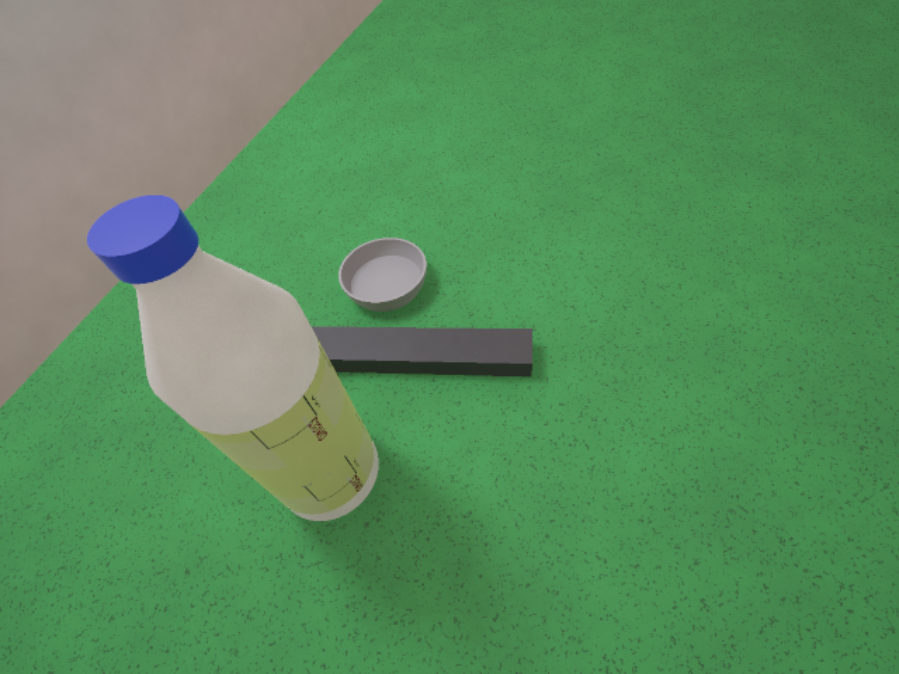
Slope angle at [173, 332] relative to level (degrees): 64
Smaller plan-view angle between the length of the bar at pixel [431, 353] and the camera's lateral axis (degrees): 5
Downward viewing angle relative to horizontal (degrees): 53
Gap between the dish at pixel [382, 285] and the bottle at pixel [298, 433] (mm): 97
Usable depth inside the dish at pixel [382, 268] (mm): 16
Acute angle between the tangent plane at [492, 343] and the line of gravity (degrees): 90
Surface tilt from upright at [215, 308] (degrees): 26
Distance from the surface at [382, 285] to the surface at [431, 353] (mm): 95
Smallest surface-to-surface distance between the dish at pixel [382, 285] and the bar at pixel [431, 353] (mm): 22
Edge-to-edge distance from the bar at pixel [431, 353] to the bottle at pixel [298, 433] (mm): 43
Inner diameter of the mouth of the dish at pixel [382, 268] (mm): 71
